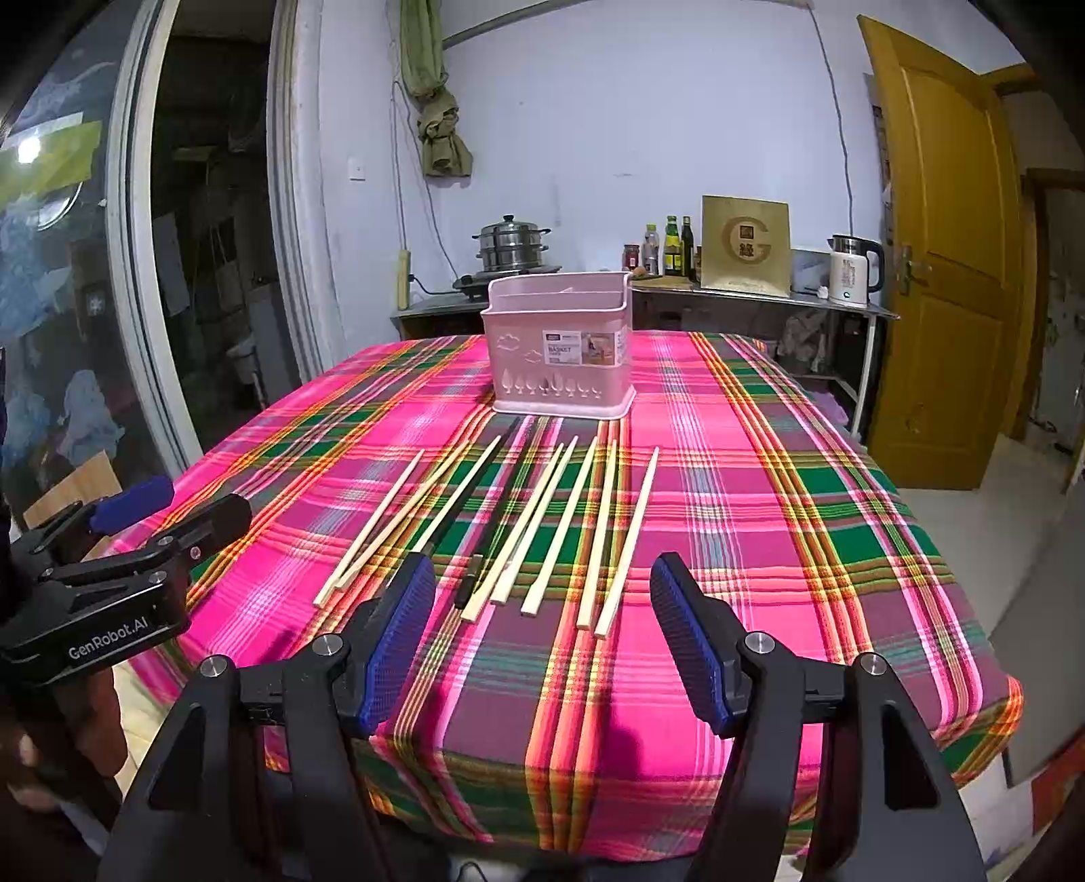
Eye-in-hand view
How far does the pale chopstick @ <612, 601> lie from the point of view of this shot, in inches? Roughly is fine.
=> The pale chopstick @ <612, 601> lies at roughly 8 in from the camera.
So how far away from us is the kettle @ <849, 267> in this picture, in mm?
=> Along the camera's viewing axis, the kettle @ <849, 267> is 945 mm out.
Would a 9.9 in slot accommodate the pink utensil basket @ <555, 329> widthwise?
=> Yes
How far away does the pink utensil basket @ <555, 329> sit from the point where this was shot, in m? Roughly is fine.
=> The camera sees the pink utensil basket @ <555, 329> at a depth of 0.38 m.
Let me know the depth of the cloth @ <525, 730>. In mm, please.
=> The z-distance from the camera to the cloth @ <525, 730> is 150 mm.
